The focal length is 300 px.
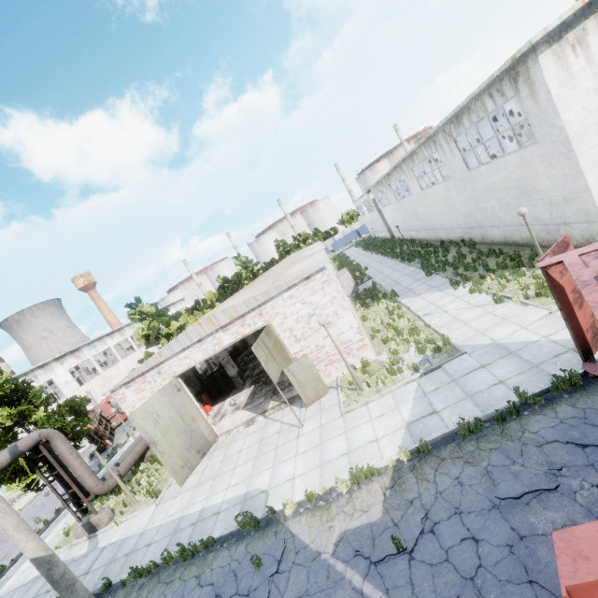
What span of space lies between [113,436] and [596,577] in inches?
1368

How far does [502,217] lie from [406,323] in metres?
8.24

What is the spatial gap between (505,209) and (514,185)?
1.87m

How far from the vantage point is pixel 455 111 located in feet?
48.8

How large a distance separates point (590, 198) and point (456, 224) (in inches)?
457

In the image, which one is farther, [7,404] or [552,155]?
[7,404]

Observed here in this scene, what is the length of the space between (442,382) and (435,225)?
20.1 m

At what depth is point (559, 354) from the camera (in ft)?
27.5

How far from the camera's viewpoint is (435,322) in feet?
45.8

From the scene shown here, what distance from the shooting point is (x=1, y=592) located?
43.9 feet

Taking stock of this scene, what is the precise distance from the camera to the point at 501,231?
1747cm

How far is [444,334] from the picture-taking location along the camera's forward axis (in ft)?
38.4

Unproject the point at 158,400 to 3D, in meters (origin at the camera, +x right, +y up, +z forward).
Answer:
(-6.43, -4.64, 13.68)

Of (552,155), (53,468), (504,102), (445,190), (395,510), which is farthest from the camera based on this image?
(445,190)

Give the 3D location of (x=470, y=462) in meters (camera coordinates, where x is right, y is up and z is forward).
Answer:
(3.97, -3.80, 6.93)

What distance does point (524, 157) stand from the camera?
12898mm

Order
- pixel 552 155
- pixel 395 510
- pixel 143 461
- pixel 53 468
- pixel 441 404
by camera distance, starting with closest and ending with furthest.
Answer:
pixel 395 510 → pixel 441 404 → pixel 552 155 → pixel 53 468 → pixel 143 461

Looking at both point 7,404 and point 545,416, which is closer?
point 545,416

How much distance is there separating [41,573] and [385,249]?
36.7 m

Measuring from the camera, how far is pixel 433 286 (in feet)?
60.2

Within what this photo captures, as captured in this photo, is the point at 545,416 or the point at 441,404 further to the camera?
the point at 441,404

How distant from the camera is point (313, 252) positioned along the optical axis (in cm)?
2695

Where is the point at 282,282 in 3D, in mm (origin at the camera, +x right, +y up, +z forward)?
(-735, 735, 13445)
